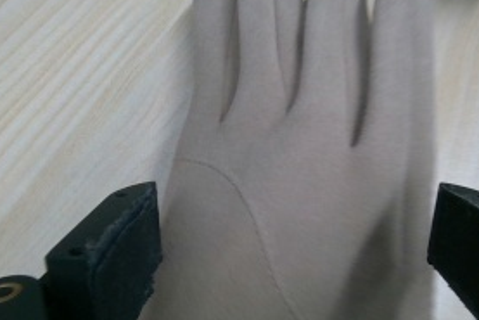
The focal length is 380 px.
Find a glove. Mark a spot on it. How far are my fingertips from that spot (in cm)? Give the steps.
Where the fingertips would meet: at (294, 206), depth ≈ 11.4 cm
Glove: at (289, 307), depth ≈ 11.3 cm
Forward = object depth − fingertip depth = 11.3 − 11.4 = -0.1 cm
Right of the fingertips ≈ -0.2 cm
Down from the fingertips ≈ 3.0 cm
Straight-line distance = √(forward² + right² + down²) = √((-0.1)² + (-0.2)² + 3.0²) = 3.0 cm
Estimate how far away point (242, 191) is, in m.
0.132
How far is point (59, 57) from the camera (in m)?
0.157
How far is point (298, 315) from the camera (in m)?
0.112
